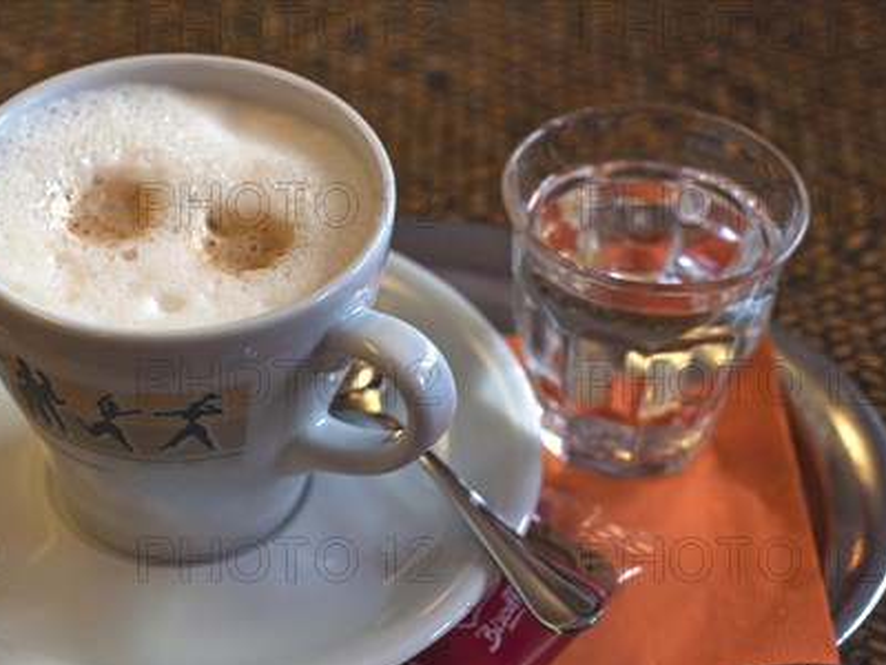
Tell me how wide the glass of water at (645,273) is. A rough figure will do. Spell it out.
Six centimetres.
Find the true width of the white cappuccino cup at (184,291). A rough figure will do. Spell it out.
Ten centimetres.
How far is the glass of water at (645,273) from where the picture was taken? A rough figure will do. Spell it out.
Fifty-two centimetres.
